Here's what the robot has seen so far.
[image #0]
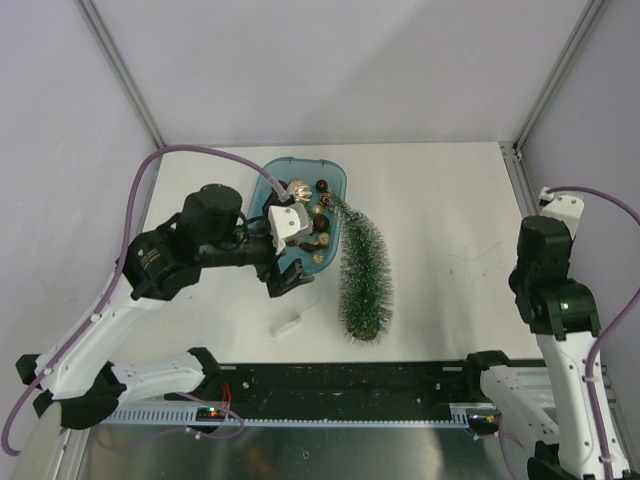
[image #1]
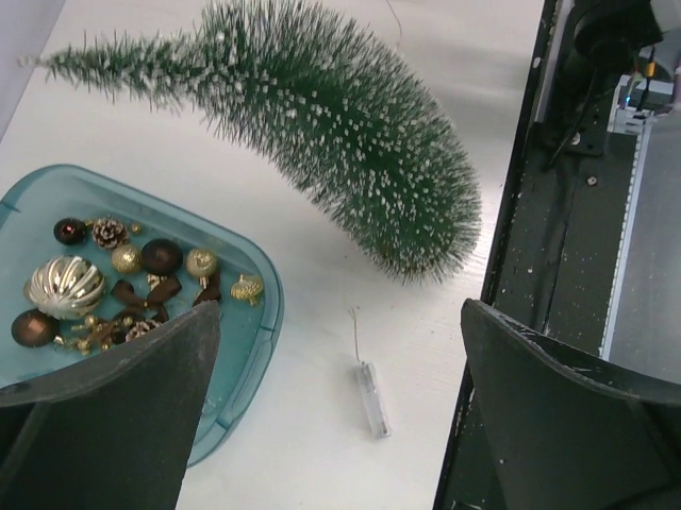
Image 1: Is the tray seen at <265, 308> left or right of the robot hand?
Left, that's it.
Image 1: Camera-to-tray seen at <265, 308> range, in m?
Depth: 0.415 m.
